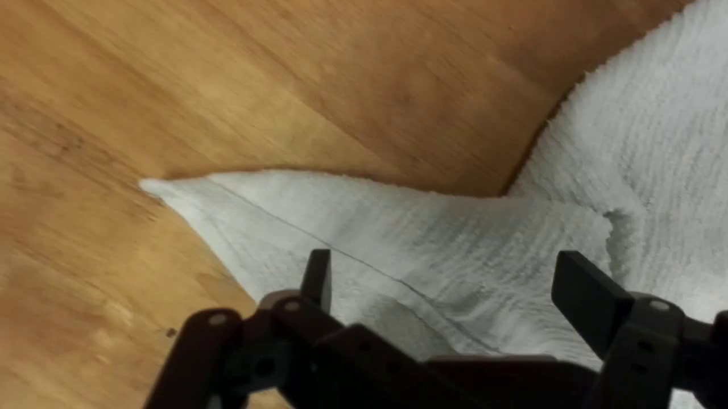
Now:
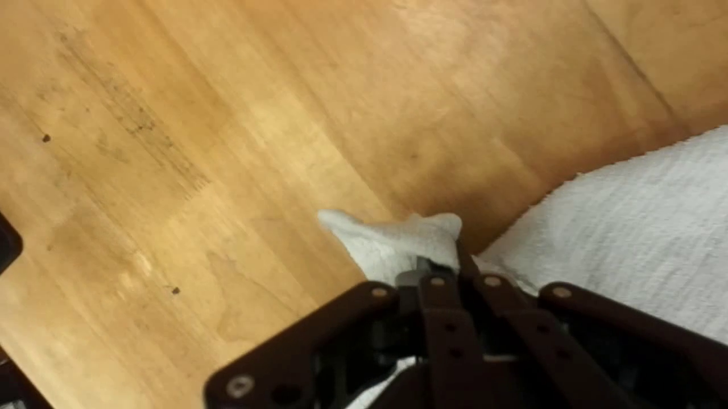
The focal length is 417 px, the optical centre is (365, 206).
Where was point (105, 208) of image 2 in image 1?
[49, 261]
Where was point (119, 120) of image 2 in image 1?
[34, 145]
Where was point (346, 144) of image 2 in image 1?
[326, 104]
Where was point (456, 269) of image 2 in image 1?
on the gripper
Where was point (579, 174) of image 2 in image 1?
[586, 72]
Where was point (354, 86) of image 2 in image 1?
[318, 34]
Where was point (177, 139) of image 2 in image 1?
[118, 151]
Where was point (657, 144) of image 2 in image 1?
[651, 20]
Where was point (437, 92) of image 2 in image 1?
[414, 19]
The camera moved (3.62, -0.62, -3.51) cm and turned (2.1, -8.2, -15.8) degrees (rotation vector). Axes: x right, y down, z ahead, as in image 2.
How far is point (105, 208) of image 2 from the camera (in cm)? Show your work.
In image 1: (49, 261)
Lens distortion: small
Without the rotation = (49, 261) rotated by (-2.1, 8.2, 15.8) degrees = (129, 198)
Shift in x = 129 - 105 = 24 px
Pixels from centre = 129 - 365 = -236 px
Depth = (focal length · move right - pixels from centre · move ahead) / shift = (417 · 3.62 - (-236) · (-3.51)) / 24 = (1509.54 - 828.36) / 24 = 681.18 / 24 = 28.4 cm
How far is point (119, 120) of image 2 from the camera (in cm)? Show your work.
In image 1: (34, 145)
Lens distortion: small
Without the rotation = (34, 145) rotated by (-2.1, 8.2, 15.8) degrees = (147, 94)
Shift in x = 147 - 119 = 28 px
Pixels from centre = 147 - 365 = -218 px
Depth = (focal length · move right - pixels from centre · move ahead) / shift = (417 · 3.62 - (-218) · (-3.51)) / 28 = (1509.54 - 765.18) / 28 = 744.36 / 28 = 26.6 cm
